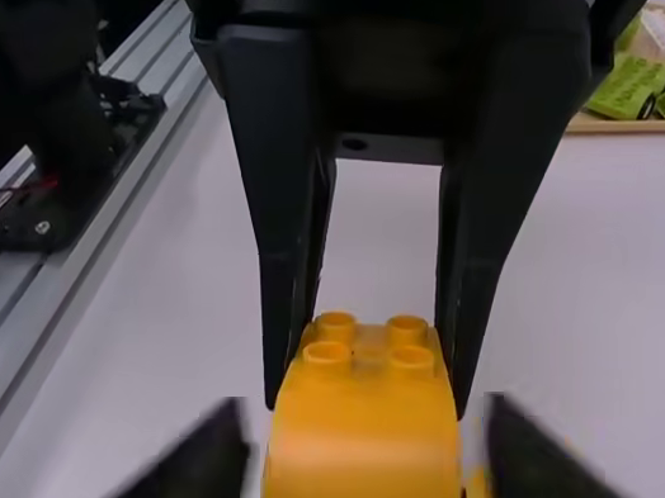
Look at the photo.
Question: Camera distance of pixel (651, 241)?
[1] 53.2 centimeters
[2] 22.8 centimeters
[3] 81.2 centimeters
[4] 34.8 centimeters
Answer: [4]

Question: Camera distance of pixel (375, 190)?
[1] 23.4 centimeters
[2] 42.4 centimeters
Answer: [2]

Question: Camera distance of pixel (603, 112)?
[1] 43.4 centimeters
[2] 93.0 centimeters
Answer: [1]

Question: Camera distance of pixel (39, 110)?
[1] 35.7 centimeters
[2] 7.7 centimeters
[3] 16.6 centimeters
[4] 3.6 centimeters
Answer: [1]

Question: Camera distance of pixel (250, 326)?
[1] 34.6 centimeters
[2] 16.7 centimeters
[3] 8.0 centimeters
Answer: [1]

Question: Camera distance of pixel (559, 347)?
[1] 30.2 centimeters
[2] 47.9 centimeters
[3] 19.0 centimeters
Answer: [1]

